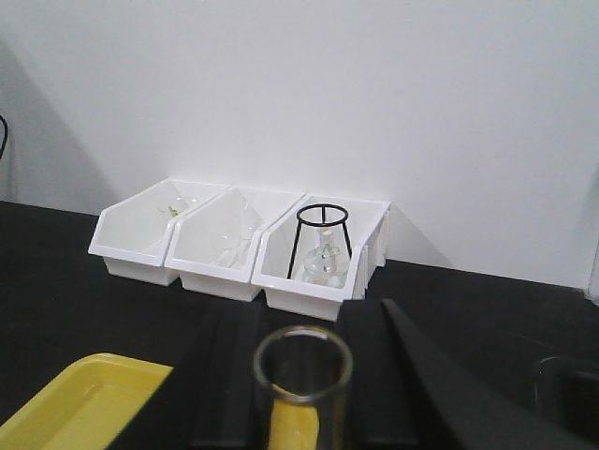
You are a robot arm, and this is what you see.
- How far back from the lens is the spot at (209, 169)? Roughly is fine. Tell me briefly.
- 0.93 m.
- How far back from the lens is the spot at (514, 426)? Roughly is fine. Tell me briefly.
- 0.07 m.
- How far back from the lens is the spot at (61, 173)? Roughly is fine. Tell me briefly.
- 1.10 m.
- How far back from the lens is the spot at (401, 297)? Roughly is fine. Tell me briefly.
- 0.73 m.
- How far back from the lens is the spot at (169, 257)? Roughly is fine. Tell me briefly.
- 0.75 m.
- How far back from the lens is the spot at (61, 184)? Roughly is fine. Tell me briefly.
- 1.12 m.
